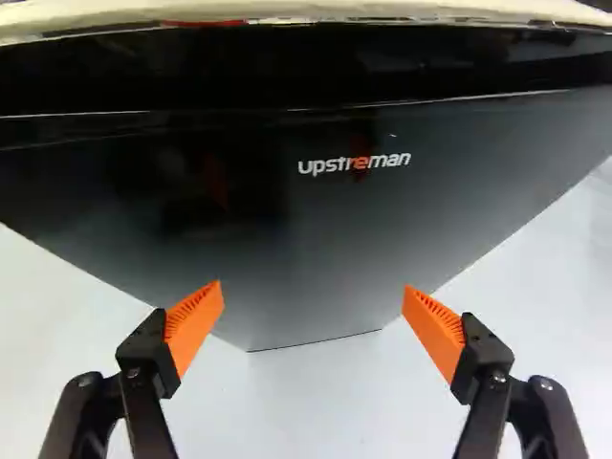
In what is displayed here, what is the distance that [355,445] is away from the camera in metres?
0.614

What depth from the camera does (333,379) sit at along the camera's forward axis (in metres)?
0.700

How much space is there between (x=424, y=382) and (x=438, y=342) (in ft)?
2.402

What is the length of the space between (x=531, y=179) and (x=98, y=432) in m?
0.323

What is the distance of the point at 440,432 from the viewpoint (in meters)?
0.632

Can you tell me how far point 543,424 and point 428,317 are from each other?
66 mm

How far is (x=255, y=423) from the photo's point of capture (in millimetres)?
625

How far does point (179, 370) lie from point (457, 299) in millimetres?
955

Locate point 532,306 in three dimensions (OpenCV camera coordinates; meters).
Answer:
(0.813, 0.252, 0.838)

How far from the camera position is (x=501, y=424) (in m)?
0.084

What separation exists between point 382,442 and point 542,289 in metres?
0.834

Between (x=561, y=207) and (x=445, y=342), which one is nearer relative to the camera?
(x=445, y=342)

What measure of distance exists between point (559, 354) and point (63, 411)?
118.9 centimetres

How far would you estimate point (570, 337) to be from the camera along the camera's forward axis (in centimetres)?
78.0

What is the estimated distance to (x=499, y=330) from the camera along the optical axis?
792mm

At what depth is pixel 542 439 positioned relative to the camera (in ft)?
0.268

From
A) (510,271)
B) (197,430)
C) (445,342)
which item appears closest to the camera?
(445,342)

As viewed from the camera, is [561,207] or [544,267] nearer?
[544,267]

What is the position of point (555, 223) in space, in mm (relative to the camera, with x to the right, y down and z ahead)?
(1139, -75, 1056)

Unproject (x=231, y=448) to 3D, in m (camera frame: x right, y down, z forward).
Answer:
(-0.219, 0.553, 0.595)

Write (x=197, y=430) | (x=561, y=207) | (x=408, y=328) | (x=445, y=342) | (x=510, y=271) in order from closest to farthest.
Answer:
(x=445, y=342) → (x=197, y=430) → (x=408, y=328) → (x=510, y=271) → (x=561, y=207)

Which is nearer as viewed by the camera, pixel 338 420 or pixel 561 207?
pixel 338 420

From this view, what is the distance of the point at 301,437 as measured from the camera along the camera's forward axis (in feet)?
2.022
